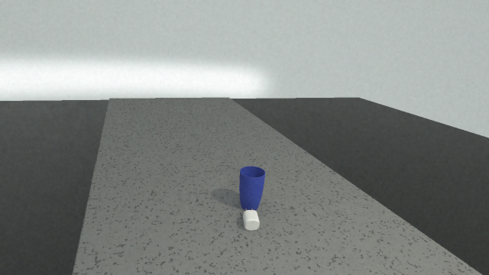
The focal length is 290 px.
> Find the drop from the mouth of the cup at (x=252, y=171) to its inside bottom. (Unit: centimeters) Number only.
8.3
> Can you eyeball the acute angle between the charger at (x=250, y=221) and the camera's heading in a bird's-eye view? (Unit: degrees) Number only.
8
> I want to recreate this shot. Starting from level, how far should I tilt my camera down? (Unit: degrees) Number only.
20
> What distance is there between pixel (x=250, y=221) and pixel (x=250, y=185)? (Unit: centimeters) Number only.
7.5
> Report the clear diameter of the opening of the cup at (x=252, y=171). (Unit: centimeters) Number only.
5.1
